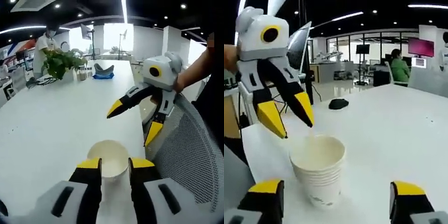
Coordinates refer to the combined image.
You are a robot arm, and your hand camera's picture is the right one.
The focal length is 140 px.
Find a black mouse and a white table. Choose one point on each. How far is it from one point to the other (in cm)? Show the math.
Black mouse: pixel (337, 104), depth ≈ 63.0 cm
White table: pixel (429, 137), depth ≈ 38.4 cm
Gap in the image plane ≈ 32.5 cm
Depth gap = 63.0 − 38.4 = 24.6 cm
Straight-line distance = √(gap in the image plane² + depth gap²) = √(32.5² + 24.6²) = 40.8 cm
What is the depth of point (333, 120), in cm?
51.6
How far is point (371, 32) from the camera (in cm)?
491.1
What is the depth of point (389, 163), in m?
0.298
